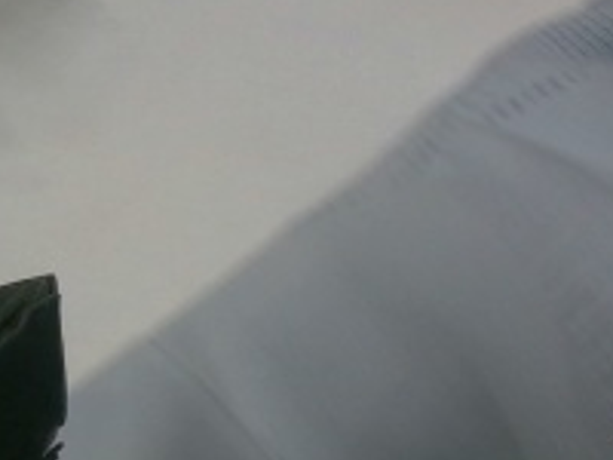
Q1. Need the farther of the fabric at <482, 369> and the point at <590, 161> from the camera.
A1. the point at <590, 161>

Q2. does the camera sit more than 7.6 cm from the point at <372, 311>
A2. yes

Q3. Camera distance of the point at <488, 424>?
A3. 16.3 cm

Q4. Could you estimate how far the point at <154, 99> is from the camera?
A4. 28.2 cm

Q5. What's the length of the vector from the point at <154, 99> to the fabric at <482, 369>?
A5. 18.0 cm

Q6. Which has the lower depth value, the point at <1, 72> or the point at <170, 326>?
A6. the point at <170, 326>

